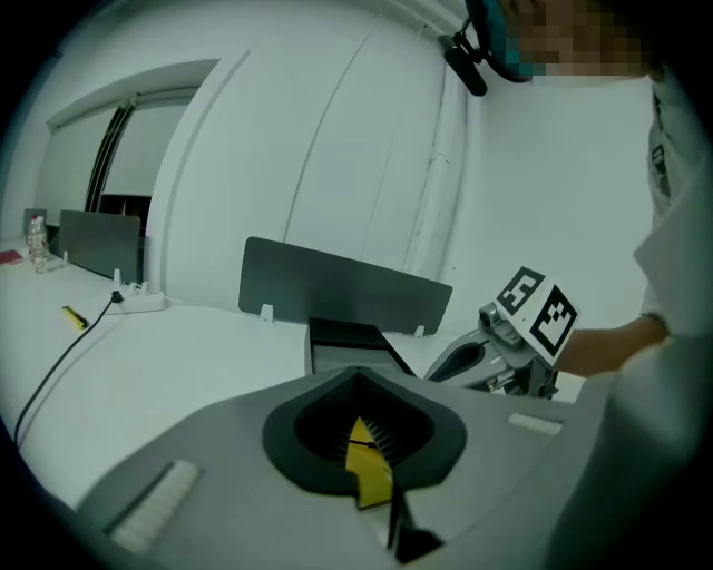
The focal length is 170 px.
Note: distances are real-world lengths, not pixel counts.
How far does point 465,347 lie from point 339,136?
2.570 ft

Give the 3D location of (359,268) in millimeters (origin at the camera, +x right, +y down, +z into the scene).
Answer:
(8, -49, 550)

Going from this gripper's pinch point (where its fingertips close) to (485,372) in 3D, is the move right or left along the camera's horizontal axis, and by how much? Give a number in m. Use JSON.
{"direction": "right", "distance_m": 0.123}

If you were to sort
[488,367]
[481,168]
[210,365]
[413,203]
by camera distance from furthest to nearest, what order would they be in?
1. [481,168]
2. [413,203]
3. [210,365]
4. [488,367]

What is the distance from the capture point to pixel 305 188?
1.826 feet

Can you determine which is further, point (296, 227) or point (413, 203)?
point (413, 203)

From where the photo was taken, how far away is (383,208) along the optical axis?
0.661m

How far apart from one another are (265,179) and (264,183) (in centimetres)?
1.3

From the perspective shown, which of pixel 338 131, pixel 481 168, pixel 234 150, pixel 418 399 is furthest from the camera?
pixel 481 168

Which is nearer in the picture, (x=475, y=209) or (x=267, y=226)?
(x=267, y=226)

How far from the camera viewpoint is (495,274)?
740 millimetres

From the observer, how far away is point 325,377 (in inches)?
3.74

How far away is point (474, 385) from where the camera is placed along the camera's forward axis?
0.446ft

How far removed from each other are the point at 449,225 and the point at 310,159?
2.331 ft

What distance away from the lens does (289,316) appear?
527mm

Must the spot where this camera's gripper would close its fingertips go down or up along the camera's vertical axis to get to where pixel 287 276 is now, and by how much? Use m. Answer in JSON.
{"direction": "up", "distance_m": 0.075}

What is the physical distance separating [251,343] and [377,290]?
424 mm

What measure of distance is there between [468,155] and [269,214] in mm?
1041

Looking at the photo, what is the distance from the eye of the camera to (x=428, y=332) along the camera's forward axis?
2.380 feet

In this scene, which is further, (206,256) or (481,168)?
(481,168)

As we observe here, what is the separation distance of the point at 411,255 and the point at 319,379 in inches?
26.50

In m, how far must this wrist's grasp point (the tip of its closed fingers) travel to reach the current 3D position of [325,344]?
0.275

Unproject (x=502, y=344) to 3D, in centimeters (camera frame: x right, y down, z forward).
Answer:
(15.7, 6.6, 14.2)

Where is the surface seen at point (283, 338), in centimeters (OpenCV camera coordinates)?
(-20.8, 15.7, 44.3)

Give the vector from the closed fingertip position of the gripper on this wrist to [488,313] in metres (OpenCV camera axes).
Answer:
(0.147, -0.018, 0.057)

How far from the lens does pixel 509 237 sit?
0.687 metres

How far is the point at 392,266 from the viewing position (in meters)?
0.733
